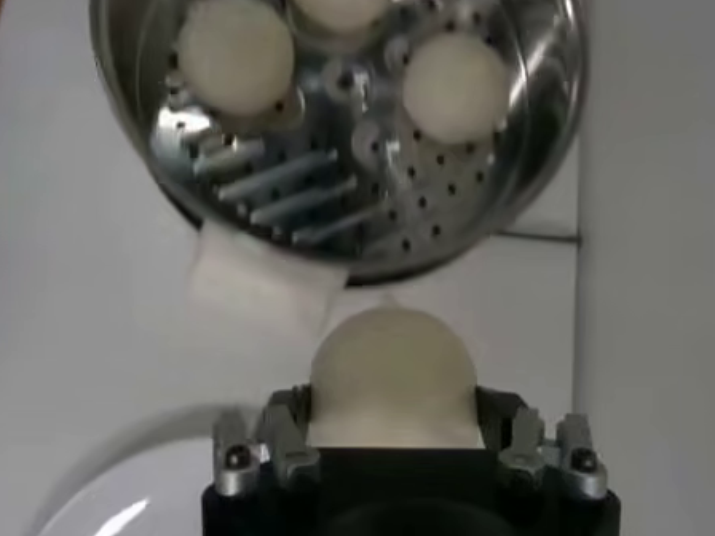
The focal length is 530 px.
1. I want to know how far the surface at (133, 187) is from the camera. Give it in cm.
49.1
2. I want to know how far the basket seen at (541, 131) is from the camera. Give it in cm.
34.4
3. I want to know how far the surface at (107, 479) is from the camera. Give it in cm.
41.6
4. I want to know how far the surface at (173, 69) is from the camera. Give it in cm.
35.9
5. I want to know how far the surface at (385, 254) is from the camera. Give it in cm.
36.3
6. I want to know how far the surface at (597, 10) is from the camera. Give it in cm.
60.0
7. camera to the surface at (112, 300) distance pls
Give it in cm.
46.8
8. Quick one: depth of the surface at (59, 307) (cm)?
46.0
